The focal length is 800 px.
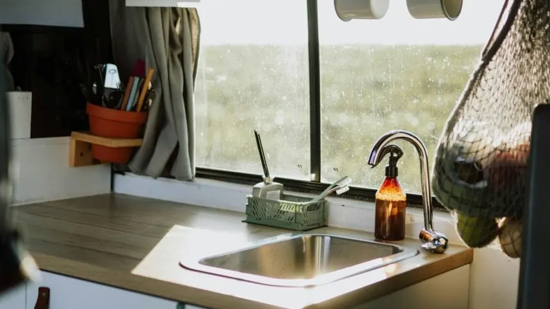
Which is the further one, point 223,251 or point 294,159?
point 294,159

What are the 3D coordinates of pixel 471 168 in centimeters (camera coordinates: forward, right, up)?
(144, 36, -3)

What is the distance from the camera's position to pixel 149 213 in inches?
102

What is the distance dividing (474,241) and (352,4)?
758 millimetres

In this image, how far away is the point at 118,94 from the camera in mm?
2755

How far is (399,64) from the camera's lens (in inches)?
93.4

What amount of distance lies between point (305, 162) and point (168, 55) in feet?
1.97

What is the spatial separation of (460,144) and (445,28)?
0.87 meters

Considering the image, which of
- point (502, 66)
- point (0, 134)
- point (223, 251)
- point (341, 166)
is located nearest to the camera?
point (0, 134)

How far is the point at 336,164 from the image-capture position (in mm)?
2556

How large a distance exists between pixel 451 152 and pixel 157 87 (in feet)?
4.89

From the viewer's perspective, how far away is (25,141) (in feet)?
8.85

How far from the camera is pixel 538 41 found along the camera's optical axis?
1497 millimetres

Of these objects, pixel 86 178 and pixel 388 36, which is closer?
pixel 388 36

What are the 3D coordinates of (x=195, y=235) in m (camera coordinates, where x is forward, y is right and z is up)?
(2.26, -0.22, -0.23)

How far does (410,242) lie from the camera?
7.18ft

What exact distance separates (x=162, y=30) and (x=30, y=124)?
1.80ft

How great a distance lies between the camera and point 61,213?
8.45ft

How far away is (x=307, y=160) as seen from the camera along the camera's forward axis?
263 centimetres

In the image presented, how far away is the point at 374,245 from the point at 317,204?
28cm

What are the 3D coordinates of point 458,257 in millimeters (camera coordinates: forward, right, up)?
(2065, 475, -267)

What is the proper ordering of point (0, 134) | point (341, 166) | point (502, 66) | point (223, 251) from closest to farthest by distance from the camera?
point (0, 134) < point (502, 66) < point (223, 251) < point (341, 166)

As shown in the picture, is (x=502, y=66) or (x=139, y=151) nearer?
(x=502, y=66)
